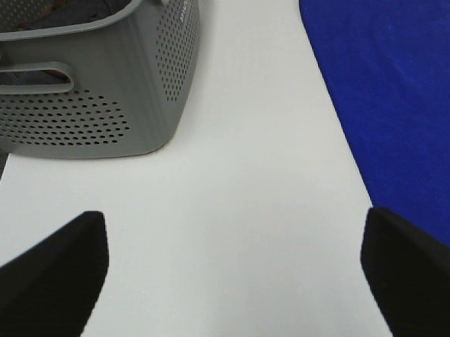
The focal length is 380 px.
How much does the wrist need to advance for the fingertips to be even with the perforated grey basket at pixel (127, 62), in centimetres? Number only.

25.5

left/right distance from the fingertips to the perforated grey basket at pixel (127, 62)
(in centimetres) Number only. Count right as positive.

-9.6

